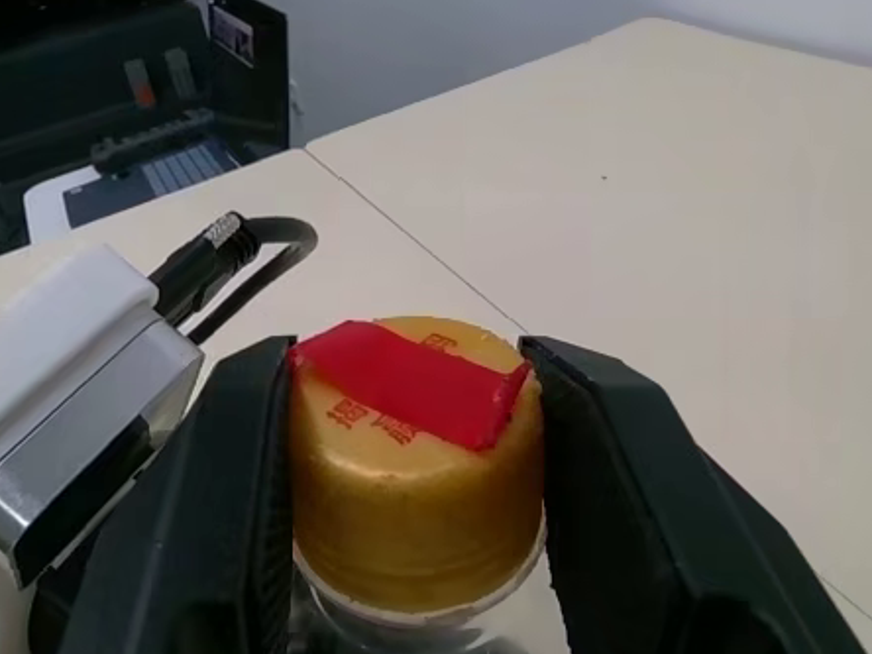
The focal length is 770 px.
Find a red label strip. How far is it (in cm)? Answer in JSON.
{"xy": [425, 385], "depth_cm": 8.5}
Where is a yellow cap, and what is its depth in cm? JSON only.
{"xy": [415, 523], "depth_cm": 7.7}
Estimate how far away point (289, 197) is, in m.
0.618
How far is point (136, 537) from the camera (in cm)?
6.2
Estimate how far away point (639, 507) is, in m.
0.064
